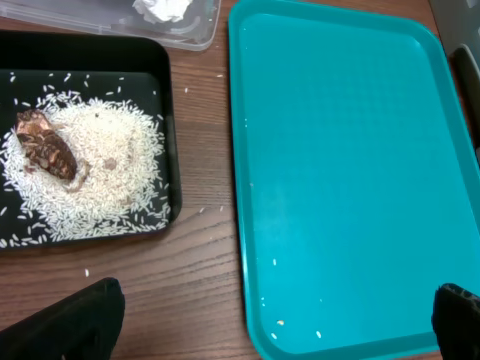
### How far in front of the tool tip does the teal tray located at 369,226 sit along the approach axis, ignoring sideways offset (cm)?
22.0 centimeters

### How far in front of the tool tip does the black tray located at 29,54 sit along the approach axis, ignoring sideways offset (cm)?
23.4 centimeters

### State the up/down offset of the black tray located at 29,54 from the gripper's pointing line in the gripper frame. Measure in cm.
up 4.7 centimeters

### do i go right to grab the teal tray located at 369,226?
yes

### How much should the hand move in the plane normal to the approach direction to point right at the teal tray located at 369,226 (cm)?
right 9.6 centimeters, down 12.4 centimeters

